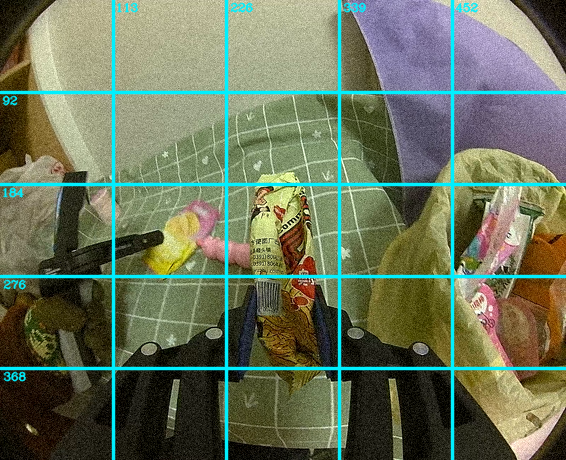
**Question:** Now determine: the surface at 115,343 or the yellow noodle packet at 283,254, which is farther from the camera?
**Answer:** the surface at 115,343

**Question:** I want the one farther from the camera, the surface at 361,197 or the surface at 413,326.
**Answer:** the surface at 361,197

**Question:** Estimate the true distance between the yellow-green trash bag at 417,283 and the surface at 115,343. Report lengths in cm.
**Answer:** 32.7 cm

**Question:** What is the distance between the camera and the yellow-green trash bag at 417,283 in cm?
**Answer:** 12.3 cm

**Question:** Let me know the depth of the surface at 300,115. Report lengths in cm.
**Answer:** 28.7 cm

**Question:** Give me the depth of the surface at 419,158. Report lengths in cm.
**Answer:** 21.1 cm

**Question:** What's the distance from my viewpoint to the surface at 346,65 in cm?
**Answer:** 24.8 cm

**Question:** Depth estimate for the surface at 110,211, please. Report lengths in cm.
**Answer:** 34.8 cm

